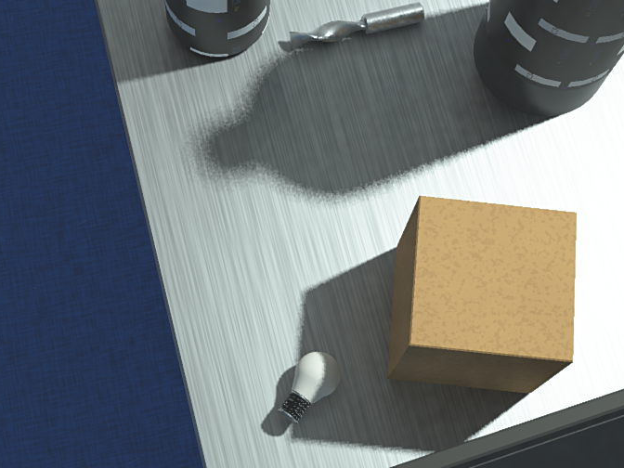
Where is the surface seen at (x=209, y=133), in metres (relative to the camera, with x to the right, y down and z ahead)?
(-0.064, -0.063, 0.743)

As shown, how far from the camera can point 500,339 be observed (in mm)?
616

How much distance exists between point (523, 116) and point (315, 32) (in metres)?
0.143

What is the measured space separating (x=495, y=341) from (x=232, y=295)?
17.4 cm

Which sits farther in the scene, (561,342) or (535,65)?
(535,65)

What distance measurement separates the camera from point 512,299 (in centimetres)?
62.3

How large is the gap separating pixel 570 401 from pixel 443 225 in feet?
0.500

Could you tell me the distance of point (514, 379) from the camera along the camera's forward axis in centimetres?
67.0

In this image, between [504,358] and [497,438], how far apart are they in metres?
0.152

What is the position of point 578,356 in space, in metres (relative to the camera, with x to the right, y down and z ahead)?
(0.161, 0.073, 0.714)

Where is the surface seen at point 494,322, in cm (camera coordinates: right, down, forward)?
(9.5, 4.6, 61.8)

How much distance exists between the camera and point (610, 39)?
66.0cm

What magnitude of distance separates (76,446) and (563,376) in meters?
0.939

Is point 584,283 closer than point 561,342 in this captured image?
No

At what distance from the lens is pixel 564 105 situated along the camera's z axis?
74.6 centimetres

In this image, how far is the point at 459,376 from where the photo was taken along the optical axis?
67.7 centimetres

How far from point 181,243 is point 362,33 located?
0.183m

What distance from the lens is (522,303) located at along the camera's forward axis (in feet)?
2.042

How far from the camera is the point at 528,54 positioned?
2.277 ft

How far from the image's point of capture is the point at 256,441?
0.688 metres
